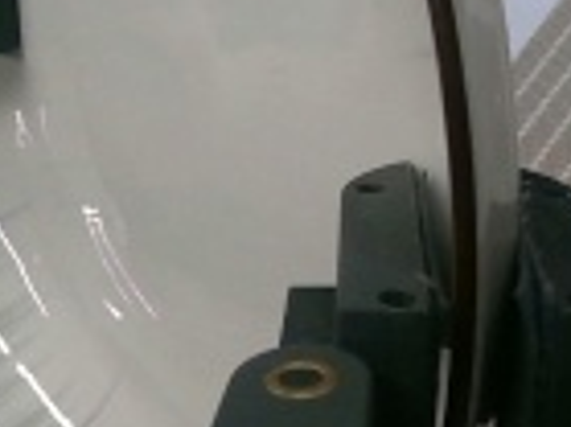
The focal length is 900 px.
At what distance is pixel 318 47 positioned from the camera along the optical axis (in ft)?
0.423

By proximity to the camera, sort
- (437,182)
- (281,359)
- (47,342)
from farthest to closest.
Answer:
1. (47,342)
2. (437,182)
3. (281,359)

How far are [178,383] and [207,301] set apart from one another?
0.062ft

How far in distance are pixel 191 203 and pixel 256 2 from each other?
1.83 inches

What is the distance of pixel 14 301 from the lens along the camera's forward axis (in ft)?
0.661

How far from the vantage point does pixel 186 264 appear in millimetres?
176

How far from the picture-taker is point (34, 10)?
0.624ft

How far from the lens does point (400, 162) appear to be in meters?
0.115

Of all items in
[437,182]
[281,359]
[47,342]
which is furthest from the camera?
[47,342]

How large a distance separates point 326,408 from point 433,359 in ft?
0.043

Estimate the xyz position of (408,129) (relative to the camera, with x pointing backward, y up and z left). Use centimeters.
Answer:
(-11.3, 1.1, -1.6)

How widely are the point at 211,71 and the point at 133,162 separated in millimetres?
31

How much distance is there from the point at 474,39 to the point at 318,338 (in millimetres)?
31

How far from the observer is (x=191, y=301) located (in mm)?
176

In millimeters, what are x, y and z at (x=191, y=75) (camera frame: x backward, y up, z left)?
(-166, 25, 17)

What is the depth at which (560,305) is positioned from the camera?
0.243 ft

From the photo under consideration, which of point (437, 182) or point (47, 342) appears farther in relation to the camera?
point (47, 342)

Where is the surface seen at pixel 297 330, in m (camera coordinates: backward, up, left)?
(-0.085, -0.011, -0.001)

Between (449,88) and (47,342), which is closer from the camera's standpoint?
(449,88)

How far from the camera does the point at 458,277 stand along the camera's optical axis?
8.2cm

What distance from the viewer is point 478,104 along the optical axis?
0.260ft
